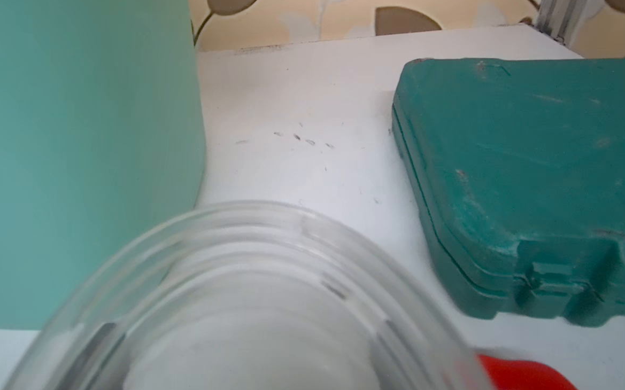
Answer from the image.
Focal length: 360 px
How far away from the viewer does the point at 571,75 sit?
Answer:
0.291 meters
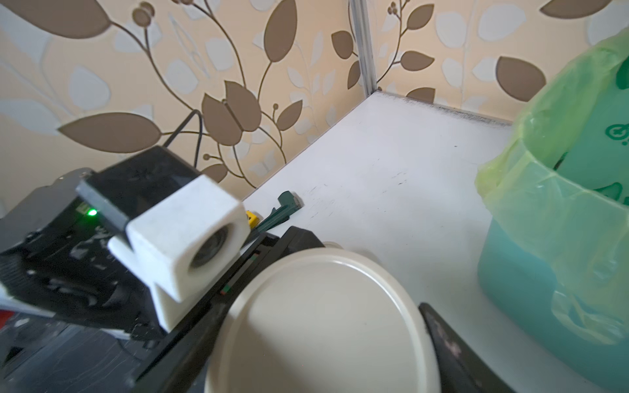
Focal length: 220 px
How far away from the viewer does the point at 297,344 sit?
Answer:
0.086 meters
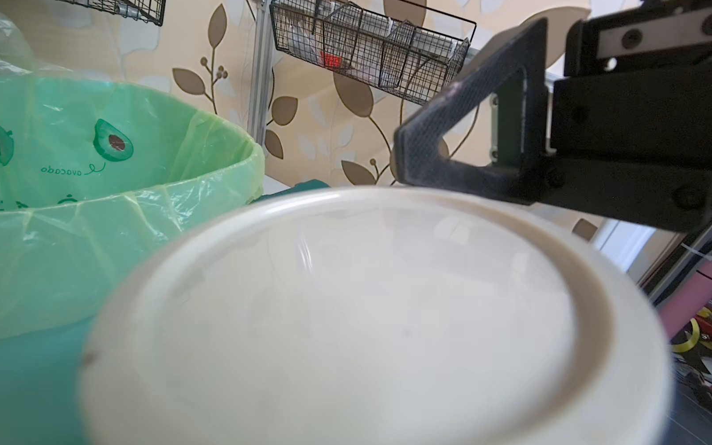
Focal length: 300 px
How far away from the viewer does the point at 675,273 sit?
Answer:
0.530 meters
